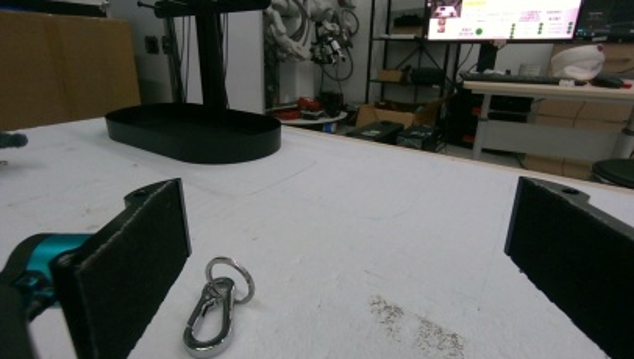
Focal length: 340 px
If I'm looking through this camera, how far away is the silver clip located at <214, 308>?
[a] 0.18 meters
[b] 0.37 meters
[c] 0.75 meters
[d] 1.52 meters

[a] 0.18 meters

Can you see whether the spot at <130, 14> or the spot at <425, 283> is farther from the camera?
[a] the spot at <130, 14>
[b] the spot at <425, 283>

[a] the spot at <130, 14>

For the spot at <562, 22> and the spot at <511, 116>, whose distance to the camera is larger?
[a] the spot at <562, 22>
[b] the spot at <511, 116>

[b] the spot at <511, 116>

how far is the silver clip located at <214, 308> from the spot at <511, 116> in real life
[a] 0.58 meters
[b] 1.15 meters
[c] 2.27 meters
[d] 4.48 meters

[c] 2.27 meters

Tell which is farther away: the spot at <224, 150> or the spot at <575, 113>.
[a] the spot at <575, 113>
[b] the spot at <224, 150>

[a] the spot at <575, 113>

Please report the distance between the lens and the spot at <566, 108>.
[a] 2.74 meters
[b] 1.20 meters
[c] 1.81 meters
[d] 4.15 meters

[c] 1.81 meters

